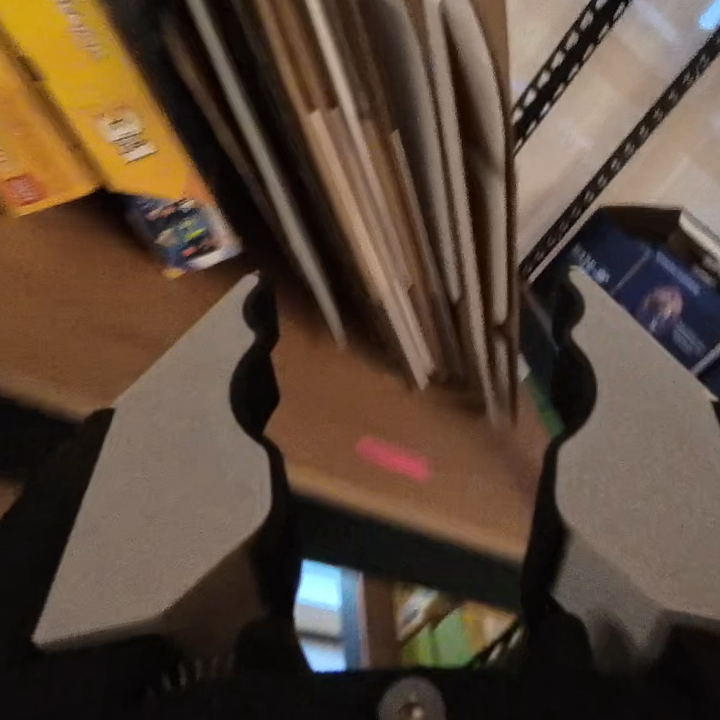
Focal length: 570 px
| the spot at pixel (477, 392) camera range | 46 centimetres |
| more distant of the spot at pixel (28, 425) / the spot at pixel (91, 591) | The spot at pixel (28, 425) |
| farther of the spot at pixel (643, 99) and the spot at pixel (99, 413) | The spot at pixel (643, 99) |
| the spot at pixel (636, 677) / the spot at pixel (477, 392) distance | 40 centimetres |
| the spot at pixel (636, 677) camera depth | 7 centimetres |
| distance from the spot at pixel (40, 477) to the spot at pixel (643, 99) | 93 centimetres |
| distance camera to the spot at pixel (40, 477) | 9 centimetres |
